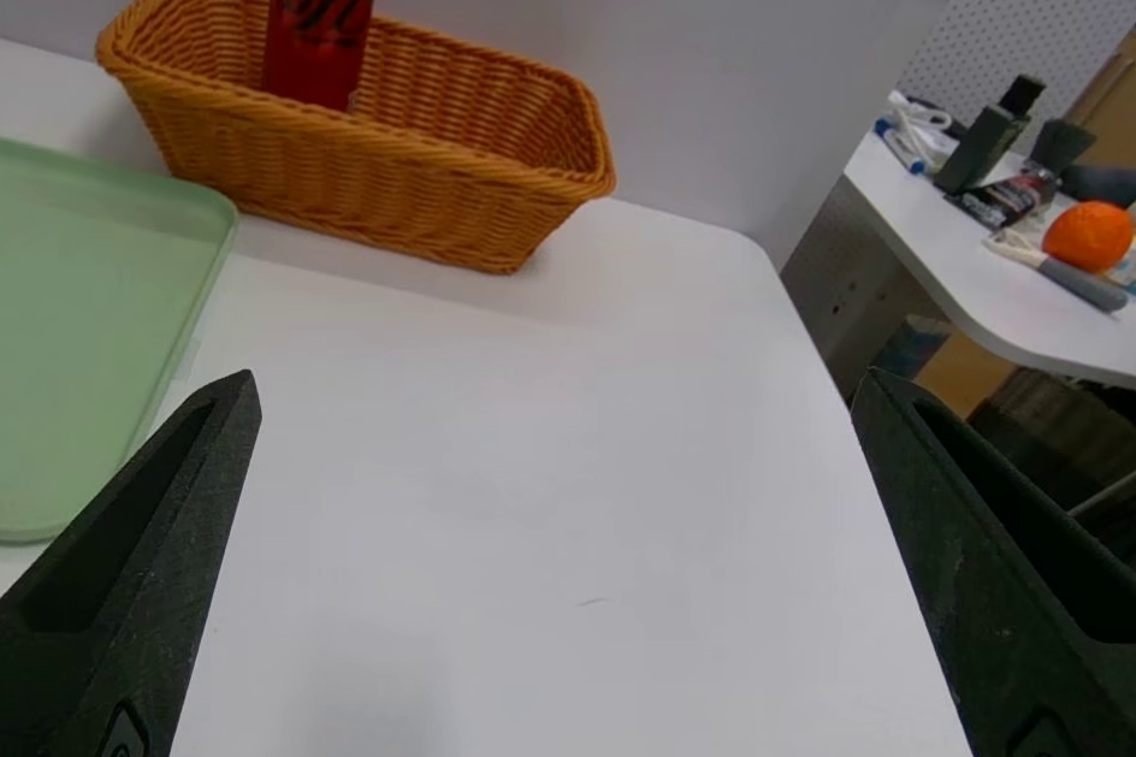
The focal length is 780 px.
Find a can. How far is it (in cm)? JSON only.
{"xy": [314, 45], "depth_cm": 43.1}
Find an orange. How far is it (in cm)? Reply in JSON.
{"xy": [1087, 236], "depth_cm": 79.7}
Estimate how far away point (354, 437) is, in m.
0.371
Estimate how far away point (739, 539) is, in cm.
39.4
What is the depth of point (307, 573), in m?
0.311
